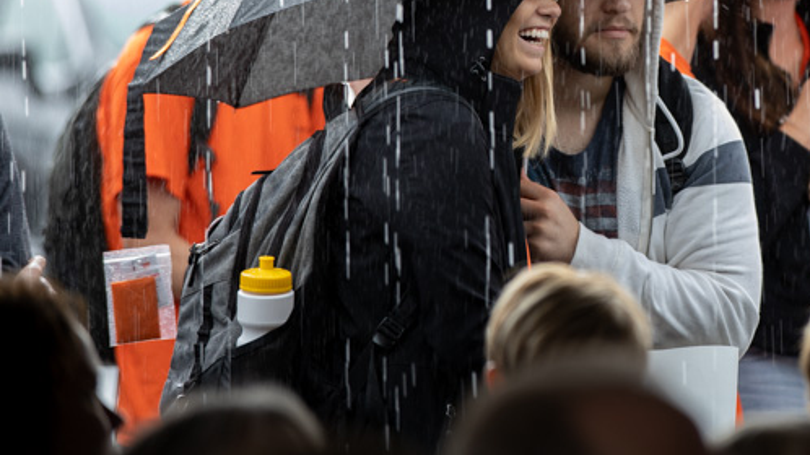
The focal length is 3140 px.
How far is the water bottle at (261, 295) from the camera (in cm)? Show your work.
Endpoints: (262, 255), (261, 337)
Actual size ≈ 16.8 cm
Size in the image = √((262 − 261)² + (337 − 255)²) = 82 px
Distance from the camera = focal length × actual size ÷ size in the image = 3140 × 16.8 ÷ 82 = 643.3 cm
